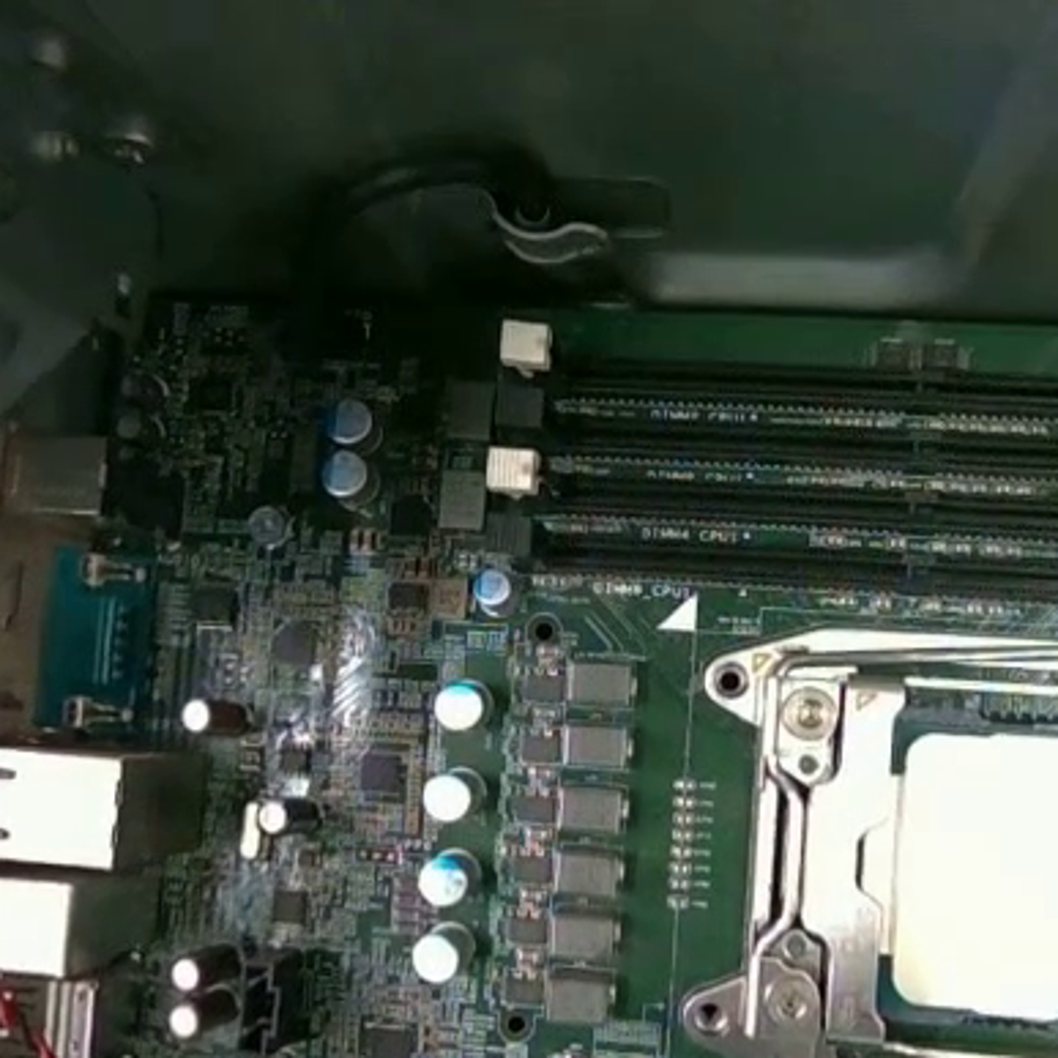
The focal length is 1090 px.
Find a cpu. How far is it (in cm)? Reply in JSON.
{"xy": [1023, 870], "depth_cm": 16.8}
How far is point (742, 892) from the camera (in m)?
0.180
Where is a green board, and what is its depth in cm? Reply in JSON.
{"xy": [635, 824], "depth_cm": 18.2}
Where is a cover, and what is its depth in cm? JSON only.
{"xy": [796, 846], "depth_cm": 17.4}
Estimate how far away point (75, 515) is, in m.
0.169
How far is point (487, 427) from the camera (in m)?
0.183
